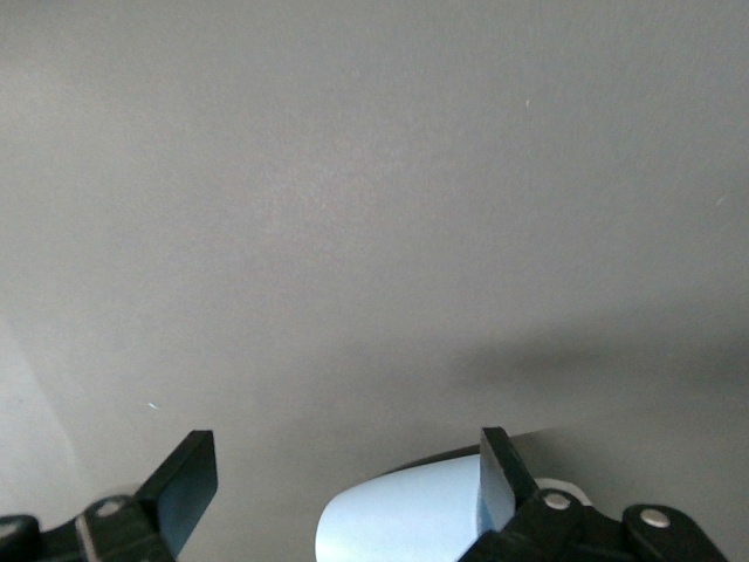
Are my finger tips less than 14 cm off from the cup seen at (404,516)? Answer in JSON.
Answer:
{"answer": true}
